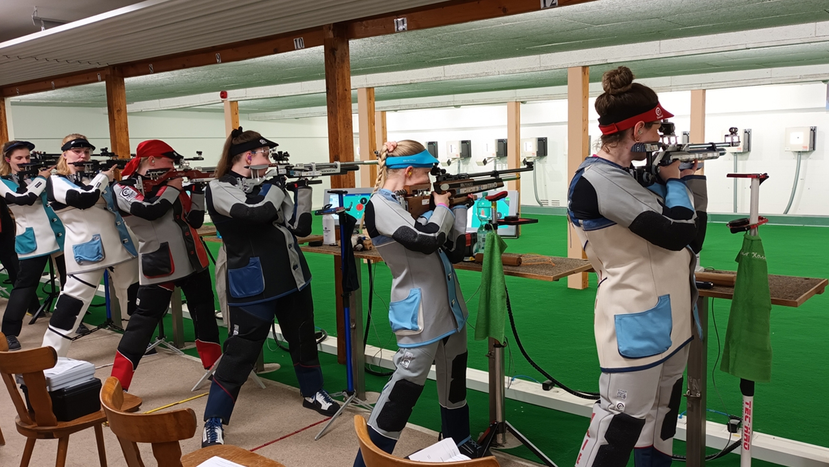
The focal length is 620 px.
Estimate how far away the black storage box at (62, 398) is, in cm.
279.5
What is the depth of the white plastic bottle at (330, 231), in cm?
451.6
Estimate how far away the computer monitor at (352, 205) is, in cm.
463.3
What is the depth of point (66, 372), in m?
2.87
